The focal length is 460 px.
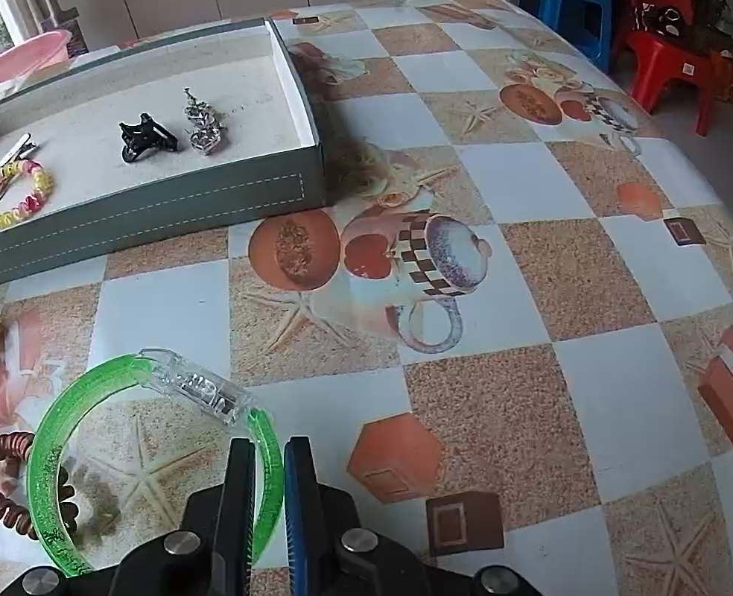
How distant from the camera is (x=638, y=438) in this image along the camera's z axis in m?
0.150

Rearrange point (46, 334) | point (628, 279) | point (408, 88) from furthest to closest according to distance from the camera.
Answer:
point (408, 88), point (628, 279), point (46, 334)

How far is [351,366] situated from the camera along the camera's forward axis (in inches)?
6.57

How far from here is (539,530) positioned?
5.15 inches

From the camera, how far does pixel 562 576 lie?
0.397 ft

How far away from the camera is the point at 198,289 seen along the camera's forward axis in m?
0.188

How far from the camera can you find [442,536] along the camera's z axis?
0.428ft

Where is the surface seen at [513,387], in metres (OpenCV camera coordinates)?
(0.056, 0.032, 0.163)

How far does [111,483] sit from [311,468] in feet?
0.293

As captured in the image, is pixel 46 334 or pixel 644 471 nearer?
pixel 644 471

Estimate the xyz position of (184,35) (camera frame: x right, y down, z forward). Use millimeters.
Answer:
(-131, -215, 302)

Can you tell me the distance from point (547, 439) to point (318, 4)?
5.016 feet

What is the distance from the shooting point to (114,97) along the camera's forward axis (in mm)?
305

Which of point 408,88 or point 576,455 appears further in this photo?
point 408,88

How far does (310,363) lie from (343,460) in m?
0.040

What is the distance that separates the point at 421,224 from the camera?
0.693 feet

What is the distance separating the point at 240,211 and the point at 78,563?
6.42 inches
